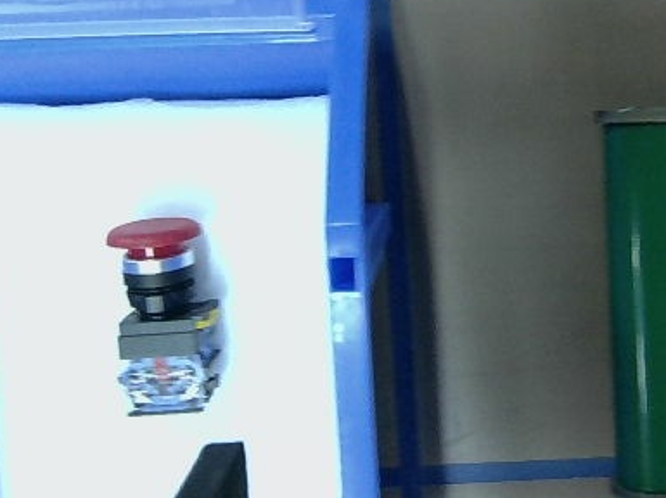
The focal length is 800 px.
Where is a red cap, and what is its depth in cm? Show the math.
Pixel: (158, 237)
Opposite edges: (108, 238), (194, 238)
Apparent span = 194 − 108 = 86 px
Physical span ≈ 3.4 cm
Distance from the camera = focal length × physical span / apparent span = 800 × 3.4 / 86 = 31.6 cm
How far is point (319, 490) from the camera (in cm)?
36.2
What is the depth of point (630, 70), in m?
0.38
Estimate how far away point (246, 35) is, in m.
0.31
